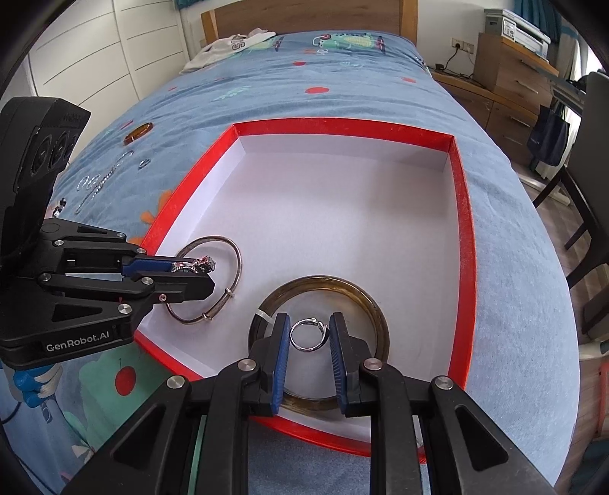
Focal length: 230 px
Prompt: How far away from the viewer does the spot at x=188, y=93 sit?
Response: 48.0 cm

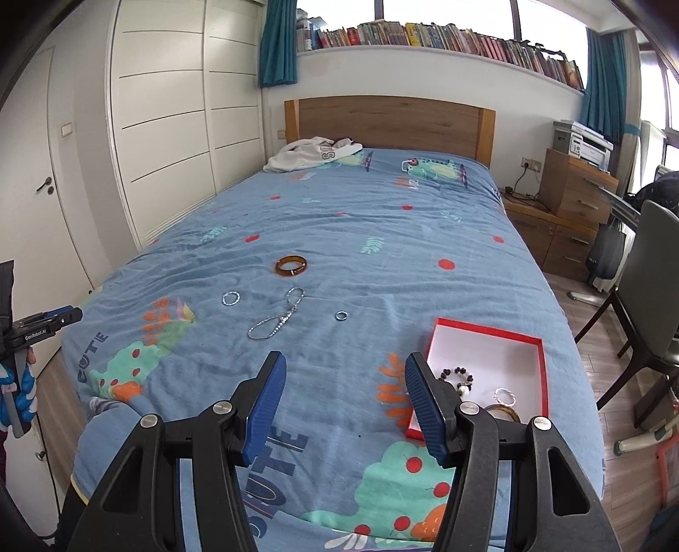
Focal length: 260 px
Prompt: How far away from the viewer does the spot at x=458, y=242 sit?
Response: 72.2 cm

